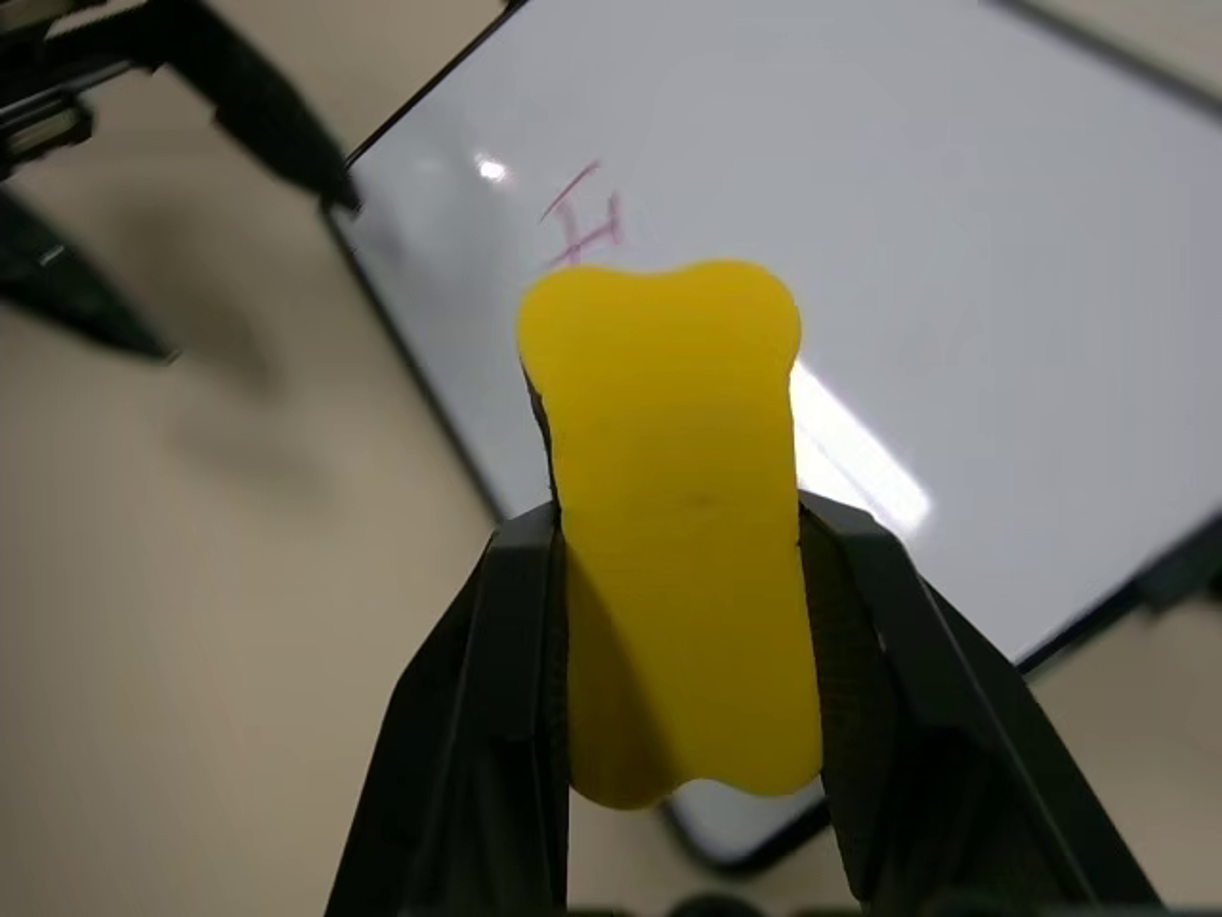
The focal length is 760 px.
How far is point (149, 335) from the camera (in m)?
0.165
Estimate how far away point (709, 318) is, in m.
0.096
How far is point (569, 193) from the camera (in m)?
0.239
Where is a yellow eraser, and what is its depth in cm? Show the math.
Position in the image: (655, 371)
Edge pixels: (656, 275), (682, 783)
Apparent span = sqrt((682 - 656)^2 + (783 - 275)^2) = 509 px
True span: about 6.2 cm
Depth = focal length * true span / apparent span = 760 * 6.2 / 509 = 9.3 cm
